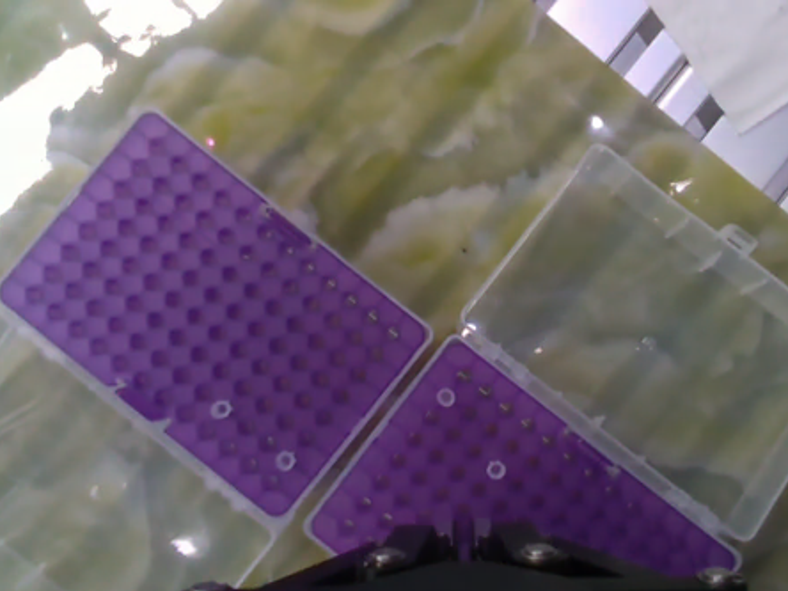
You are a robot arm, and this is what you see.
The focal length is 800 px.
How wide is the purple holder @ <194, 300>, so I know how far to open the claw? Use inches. My estimate is 3.1 inches.
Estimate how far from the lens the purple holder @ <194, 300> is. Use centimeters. Around 26.7 centimeters.
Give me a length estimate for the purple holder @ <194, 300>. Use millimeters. 120 millimeters, roughly.
